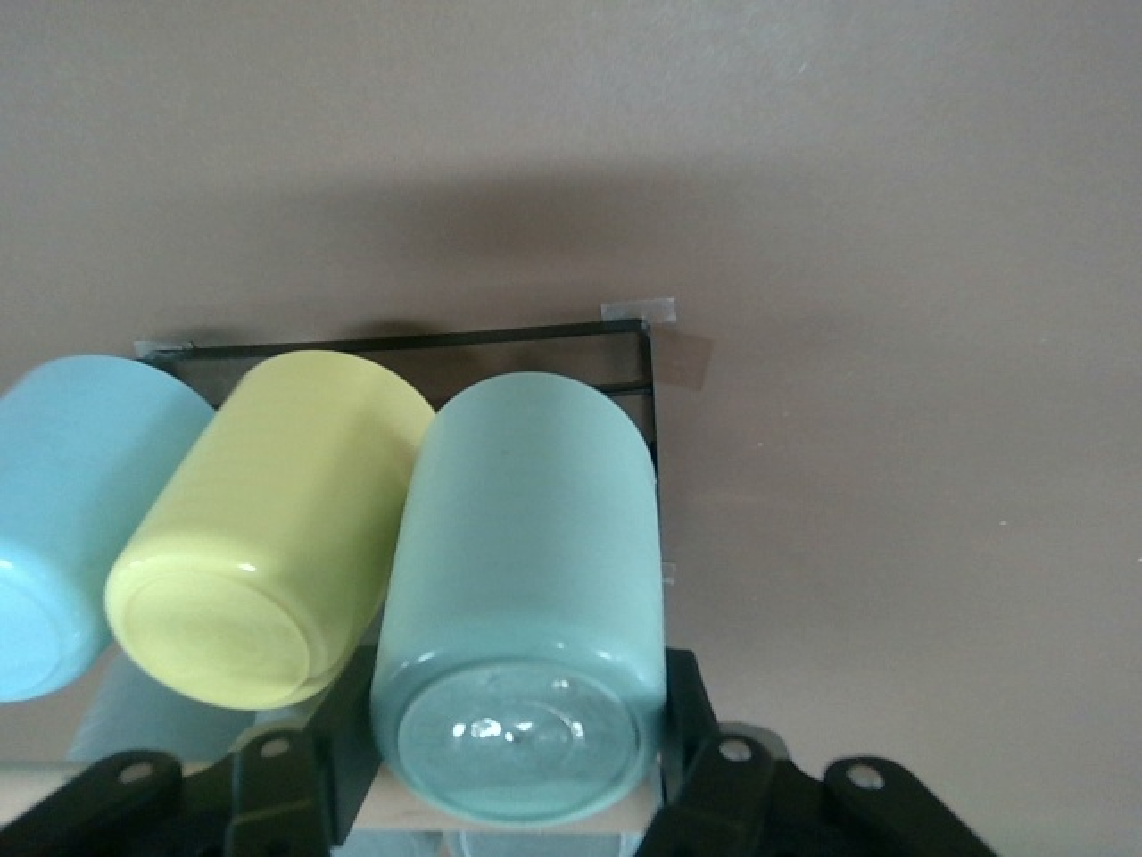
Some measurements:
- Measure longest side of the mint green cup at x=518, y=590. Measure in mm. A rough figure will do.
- 105 mm
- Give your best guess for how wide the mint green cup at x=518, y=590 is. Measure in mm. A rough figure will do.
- 58 mm
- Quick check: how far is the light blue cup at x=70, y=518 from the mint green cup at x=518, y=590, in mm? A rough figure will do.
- 125 mm
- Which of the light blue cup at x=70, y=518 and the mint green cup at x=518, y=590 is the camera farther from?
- the light blue cup
